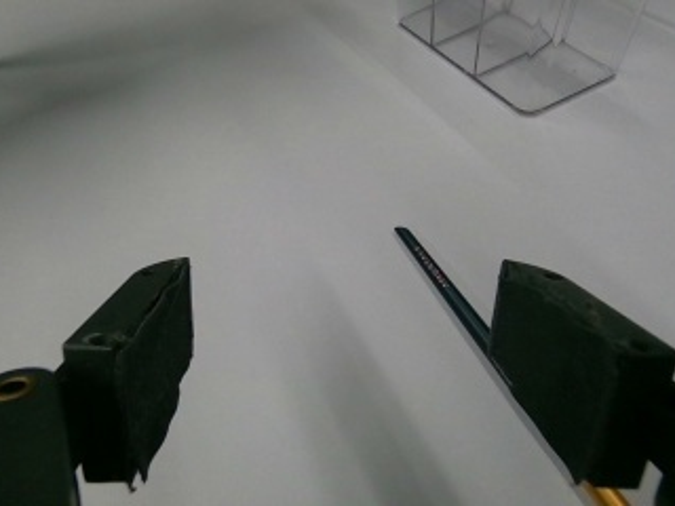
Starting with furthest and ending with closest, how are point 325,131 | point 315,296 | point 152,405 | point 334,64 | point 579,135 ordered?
point 334,64, point 325,131, point 579,135, point 315,296, point 152,405

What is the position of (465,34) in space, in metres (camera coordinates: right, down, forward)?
(0.073, -0.125, 0.270)

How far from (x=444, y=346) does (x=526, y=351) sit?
0.292 ft

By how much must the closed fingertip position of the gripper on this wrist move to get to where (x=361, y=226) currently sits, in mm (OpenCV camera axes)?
(12, -19, 102)

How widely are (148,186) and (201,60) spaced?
0.124m

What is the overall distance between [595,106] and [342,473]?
0.212 m

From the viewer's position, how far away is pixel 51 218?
24.9cm

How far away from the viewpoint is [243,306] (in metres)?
0.199

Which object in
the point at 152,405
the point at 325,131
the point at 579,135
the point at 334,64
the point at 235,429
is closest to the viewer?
the point at 152,405

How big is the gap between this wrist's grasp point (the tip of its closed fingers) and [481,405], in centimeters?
8.5

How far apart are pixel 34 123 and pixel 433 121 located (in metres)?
0.274

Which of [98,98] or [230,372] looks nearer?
[230,372]

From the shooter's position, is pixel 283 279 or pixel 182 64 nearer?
pixel 283 279

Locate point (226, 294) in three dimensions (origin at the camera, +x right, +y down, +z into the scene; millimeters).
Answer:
(-50, 19, 204)

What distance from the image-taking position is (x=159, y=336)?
3.12 inches

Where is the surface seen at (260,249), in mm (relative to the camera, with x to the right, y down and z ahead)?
(-37, -1, 216)

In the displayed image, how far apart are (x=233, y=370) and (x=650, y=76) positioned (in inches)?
9.87

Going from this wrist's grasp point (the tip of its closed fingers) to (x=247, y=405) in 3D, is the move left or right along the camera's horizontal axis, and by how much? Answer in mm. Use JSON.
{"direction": "left", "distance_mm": 33}

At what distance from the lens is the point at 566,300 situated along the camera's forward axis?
82 mm

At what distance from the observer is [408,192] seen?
0.731ft

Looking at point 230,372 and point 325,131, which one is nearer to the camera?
point 230,372

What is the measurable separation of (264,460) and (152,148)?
0.651 ft

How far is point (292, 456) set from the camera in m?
0.160

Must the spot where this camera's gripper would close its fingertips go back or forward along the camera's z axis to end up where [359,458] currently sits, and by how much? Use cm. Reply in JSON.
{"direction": "forward", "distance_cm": 4.5}

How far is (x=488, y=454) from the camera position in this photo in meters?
0.154

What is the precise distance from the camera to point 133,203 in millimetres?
247

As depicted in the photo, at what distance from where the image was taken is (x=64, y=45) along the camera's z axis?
14.56 inches
